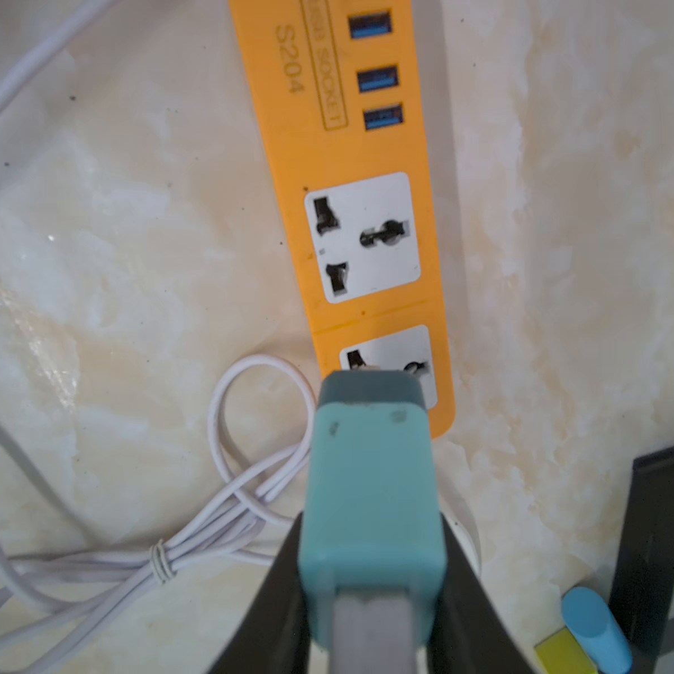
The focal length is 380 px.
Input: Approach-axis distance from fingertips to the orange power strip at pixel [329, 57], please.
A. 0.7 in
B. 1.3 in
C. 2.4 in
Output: C
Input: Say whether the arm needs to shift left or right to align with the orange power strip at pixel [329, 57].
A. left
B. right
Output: A
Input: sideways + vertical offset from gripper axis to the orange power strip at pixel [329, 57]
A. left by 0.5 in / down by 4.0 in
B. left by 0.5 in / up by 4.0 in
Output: B
